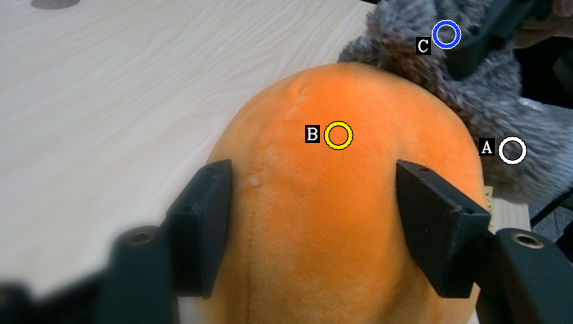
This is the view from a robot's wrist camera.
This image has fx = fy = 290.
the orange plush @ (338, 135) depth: 8.4 centimetres
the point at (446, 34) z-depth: 10.6 centimetres
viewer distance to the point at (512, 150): 11.8 centimetres
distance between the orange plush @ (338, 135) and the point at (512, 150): 8.4 centimetres
